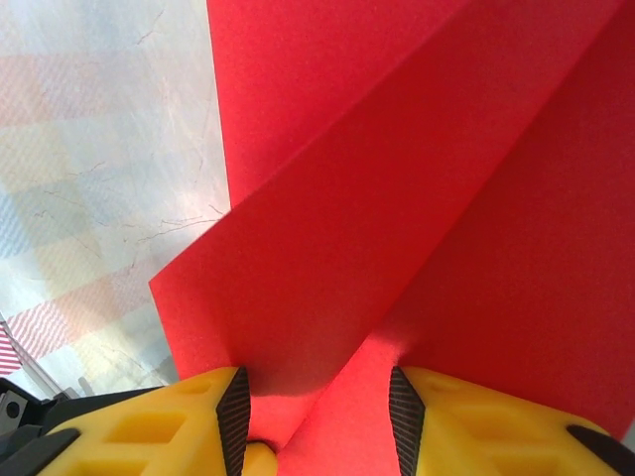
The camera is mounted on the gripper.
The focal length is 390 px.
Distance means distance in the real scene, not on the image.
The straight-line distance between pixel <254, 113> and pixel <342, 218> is 36 millimeters.
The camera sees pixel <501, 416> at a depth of 68 millimeters.
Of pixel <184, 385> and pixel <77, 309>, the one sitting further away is pixel <77, 309>.
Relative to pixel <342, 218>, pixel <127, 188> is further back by 76 millimeters.
